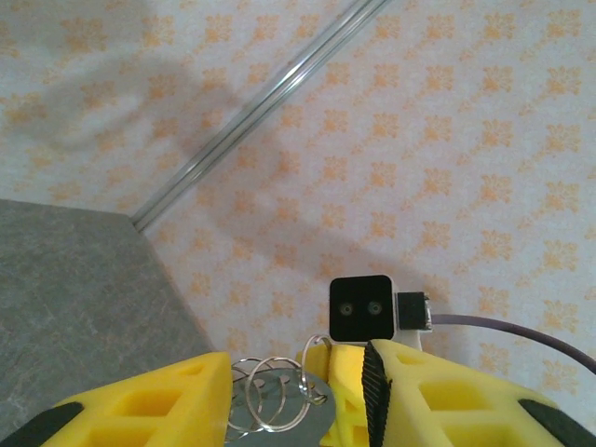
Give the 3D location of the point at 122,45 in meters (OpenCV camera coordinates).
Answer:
(-0.226, -0.237, 0.481)

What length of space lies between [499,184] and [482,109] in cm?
13.5

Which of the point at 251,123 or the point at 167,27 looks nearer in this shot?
the point at 167,27

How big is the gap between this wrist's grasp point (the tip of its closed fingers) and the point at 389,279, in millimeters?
146

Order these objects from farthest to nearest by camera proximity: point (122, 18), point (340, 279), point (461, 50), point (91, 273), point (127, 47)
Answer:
point (461, 50), point (91, 273), point (127, 47), point (122, 18), point (340, 279)

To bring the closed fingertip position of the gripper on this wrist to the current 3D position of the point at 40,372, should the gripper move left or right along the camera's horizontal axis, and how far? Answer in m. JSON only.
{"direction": "left", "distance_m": 0.298}

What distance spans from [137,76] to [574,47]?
2.258 ft

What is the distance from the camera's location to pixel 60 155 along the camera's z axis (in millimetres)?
558

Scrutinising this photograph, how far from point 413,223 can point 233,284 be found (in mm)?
377

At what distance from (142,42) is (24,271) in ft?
1.153

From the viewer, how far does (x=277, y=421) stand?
0.440 feet

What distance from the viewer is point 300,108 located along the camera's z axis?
2.421 feet

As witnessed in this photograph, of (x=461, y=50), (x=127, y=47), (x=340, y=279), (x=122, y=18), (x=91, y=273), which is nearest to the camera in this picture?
(x=340, y=279)

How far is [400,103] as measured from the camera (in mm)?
676

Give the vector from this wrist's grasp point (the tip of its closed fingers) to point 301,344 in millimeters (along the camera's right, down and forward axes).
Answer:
(14, 195, 609)

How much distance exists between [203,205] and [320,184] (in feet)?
0.861

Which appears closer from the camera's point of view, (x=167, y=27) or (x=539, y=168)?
(x=167, y=27)

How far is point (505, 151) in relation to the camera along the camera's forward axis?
61.3 centimetres

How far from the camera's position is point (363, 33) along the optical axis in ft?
2.318

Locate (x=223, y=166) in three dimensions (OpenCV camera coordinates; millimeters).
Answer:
(-151, -124, 783)

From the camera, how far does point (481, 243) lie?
61.7 cm

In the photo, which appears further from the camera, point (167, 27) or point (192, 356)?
point (192, 356)

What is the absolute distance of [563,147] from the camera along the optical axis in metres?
0.584

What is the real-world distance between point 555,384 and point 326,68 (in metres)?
0.677

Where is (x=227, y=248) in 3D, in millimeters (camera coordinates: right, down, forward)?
(-138, 50, 768)

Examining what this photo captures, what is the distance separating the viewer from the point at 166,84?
577 mm

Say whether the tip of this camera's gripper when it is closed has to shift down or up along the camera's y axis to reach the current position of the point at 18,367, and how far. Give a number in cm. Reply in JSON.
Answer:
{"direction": "down", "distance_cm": 12.6}
